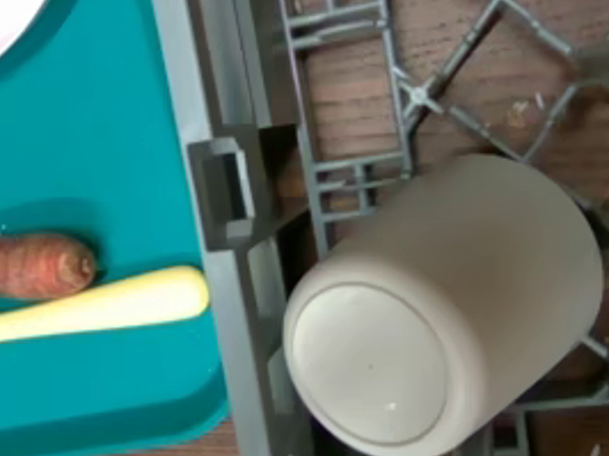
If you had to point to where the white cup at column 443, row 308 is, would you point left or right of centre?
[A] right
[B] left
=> [A] right
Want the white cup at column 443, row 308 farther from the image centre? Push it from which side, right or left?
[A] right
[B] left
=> [B] left
